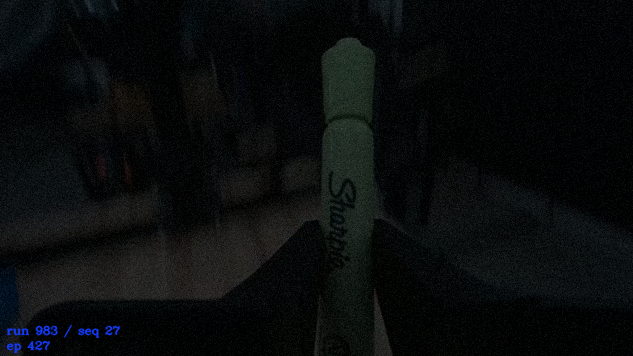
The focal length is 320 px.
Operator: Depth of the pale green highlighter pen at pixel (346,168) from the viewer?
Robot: 100 mm
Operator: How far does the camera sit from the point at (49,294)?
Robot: 498 mm
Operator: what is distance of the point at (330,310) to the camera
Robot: 95 mm
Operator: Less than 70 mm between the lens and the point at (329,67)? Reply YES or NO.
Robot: NO
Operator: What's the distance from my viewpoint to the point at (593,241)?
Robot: 1832 mm
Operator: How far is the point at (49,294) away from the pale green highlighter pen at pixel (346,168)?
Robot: 614 mm
